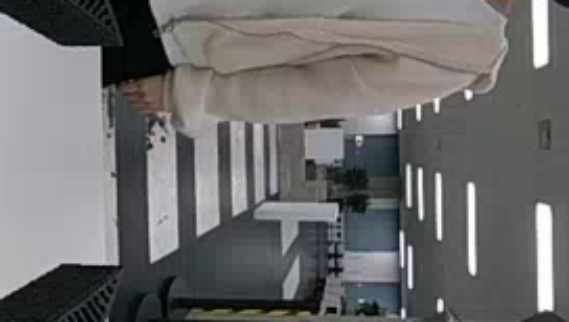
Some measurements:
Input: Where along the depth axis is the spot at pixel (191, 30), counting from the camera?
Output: 2.4 feet.
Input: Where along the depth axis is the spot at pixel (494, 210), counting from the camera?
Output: 17.1 feet.
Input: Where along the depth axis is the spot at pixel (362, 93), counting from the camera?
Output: 2.5 feet.
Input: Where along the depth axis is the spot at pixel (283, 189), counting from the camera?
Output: 22.3 feet.
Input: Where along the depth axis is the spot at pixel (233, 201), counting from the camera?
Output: 13.5 feet.
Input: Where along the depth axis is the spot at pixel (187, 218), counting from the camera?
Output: 9.8 feet.
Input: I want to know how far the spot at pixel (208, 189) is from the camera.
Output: 11.2 feet.
